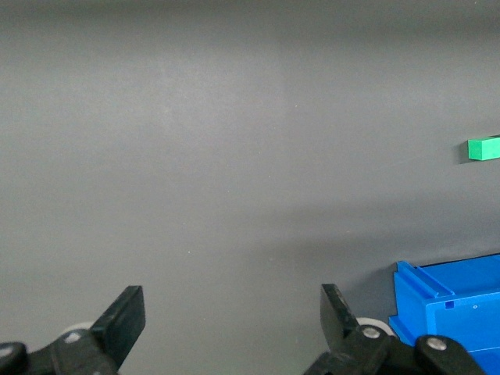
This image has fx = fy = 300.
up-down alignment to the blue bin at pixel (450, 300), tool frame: down by 5.0 in
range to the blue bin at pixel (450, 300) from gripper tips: 17.1 in
